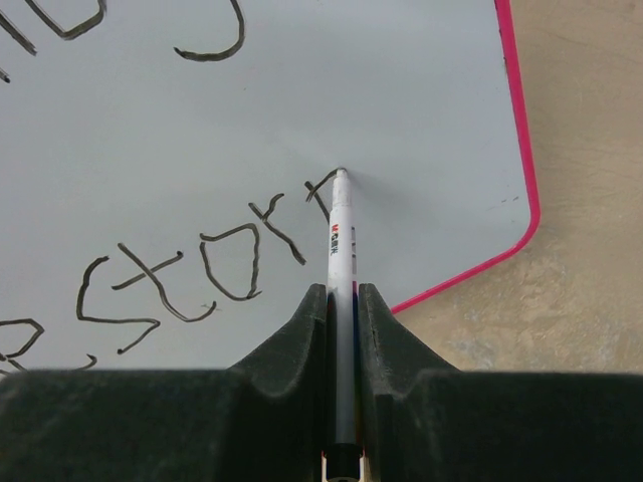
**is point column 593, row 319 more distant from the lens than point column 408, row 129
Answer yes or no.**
yes

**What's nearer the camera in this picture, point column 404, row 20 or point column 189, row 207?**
point column 404, row 20

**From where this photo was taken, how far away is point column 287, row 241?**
21.7 cm

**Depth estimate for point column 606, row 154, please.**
28.0 cm

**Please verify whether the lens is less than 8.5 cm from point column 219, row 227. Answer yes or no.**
no

